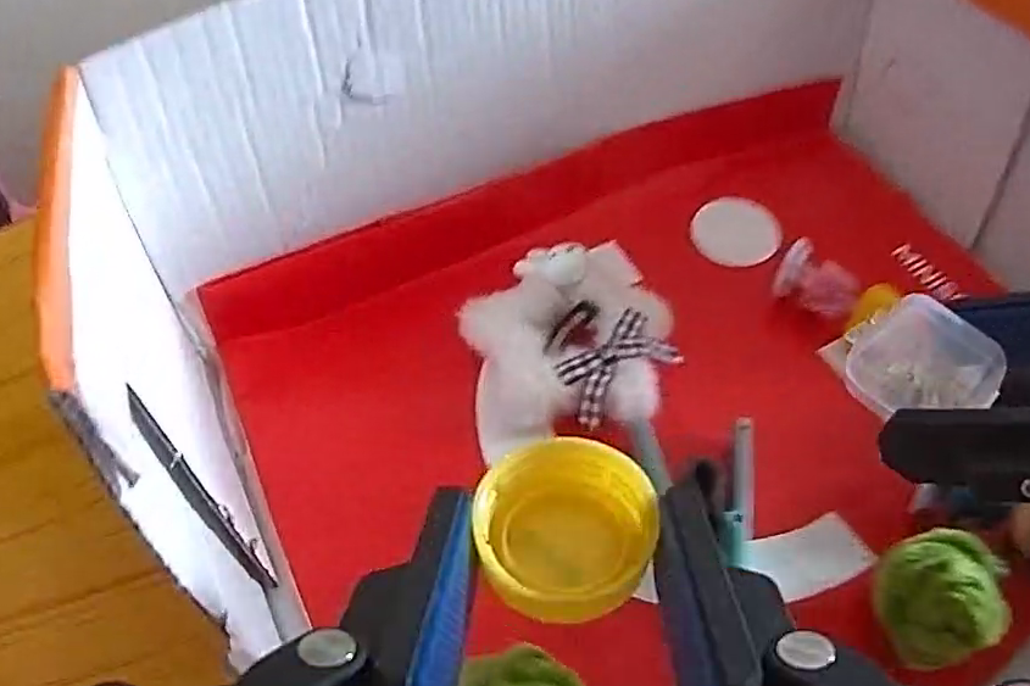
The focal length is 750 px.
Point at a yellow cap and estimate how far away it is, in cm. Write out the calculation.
Location: (566, 512)
Endpoints: (564, 438), (564, 623)
Size in pixels = 623 − 438 = 185 px
True size ≈ 3.1 cm
Distance from the camera = focal length × true size ÷ size in pixels = 750 × 3.1 ÷ 185 = 12.6 cm
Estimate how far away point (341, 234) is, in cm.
22.1
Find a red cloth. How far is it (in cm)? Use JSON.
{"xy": [350, 375], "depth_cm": 21.8}
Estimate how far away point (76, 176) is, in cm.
12.0
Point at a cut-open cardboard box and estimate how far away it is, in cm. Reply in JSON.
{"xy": [302, 111], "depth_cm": 19.0}
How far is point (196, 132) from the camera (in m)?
0.175
